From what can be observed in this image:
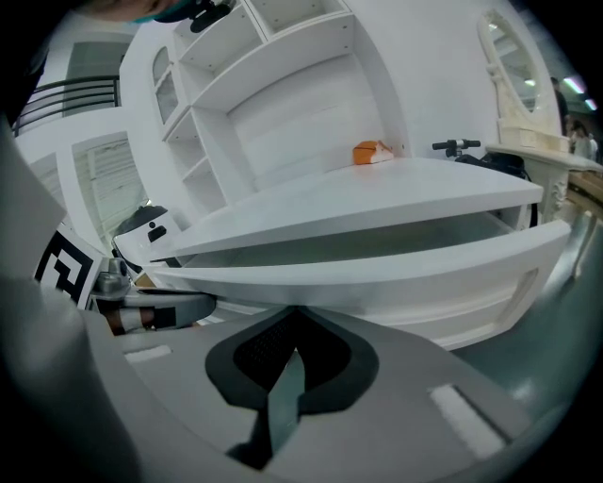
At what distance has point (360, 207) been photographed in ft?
0.341

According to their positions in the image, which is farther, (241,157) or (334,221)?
(241,157)

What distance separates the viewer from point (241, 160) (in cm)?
65.0

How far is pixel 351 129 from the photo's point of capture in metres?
0.480

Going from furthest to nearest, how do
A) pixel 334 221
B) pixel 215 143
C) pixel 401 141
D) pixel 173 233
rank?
1. pixel 173 233
2. pixel 215 143
3. pixel 401 141
4. pixel 334 221

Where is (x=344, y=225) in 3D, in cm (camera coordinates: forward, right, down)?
(10.4, 3.2, -1.0)

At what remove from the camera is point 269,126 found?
22.15 inches

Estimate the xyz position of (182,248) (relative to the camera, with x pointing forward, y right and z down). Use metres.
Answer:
(0.189, -0.190, 0.015)

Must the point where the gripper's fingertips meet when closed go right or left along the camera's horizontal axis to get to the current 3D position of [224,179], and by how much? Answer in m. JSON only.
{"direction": "left", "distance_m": 0.326}

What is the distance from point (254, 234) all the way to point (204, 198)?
2.600 feet

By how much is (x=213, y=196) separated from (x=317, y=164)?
62.7 cm

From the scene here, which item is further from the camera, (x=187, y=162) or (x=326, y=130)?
(x=187, y=162)

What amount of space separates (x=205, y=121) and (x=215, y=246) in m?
0.675

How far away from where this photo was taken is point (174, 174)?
88.5 cm

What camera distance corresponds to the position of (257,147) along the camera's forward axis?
628 mm

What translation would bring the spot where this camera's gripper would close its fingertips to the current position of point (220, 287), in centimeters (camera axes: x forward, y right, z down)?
(2.0, -7.3, -0.6)

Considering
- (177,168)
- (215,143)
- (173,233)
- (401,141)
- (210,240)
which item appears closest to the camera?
(210,240)

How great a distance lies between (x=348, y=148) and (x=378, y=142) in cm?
18.2

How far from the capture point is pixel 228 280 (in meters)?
0.116

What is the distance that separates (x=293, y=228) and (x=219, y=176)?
0.587 metres

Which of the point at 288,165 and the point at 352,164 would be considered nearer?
the point at 352,164

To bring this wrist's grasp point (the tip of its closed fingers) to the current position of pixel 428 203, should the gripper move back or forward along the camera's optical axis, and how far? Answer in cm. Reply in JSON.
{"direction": "back", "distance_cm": 2.9}

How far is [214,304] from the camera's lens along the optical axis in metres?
0.148

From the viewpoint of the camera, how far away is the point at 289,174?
65.1 cm

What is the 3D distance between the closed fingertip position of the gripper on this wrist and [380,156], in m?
0.477

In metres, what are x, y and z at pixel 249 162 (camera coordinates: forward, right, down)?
(0.678, -0.276, -0.405)

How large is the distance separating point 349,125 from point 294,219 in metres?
0.598
